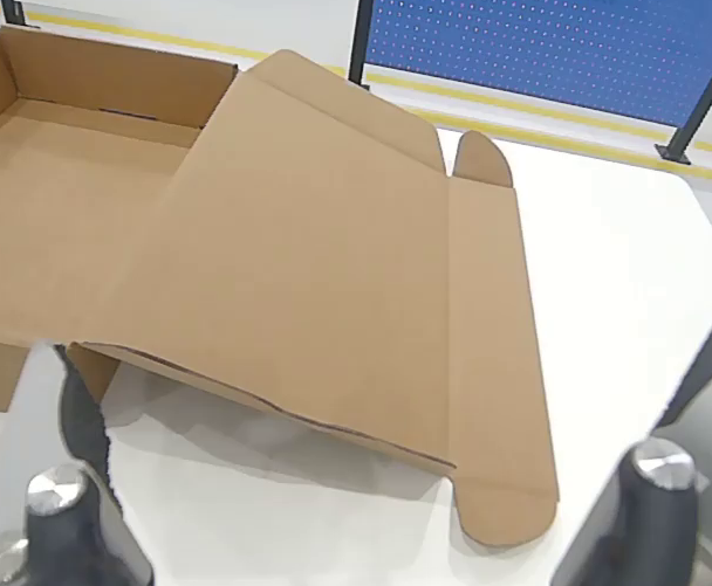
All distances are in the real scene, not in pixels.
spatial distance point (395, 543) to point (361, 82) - 2.425 m
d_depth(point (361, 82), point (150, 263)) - 2.162 m
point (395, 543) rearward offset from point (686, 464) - 0.203 m
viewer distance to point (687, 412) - 0.082 m
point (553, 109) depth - 2.487 m
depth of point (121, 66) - 0.489 m
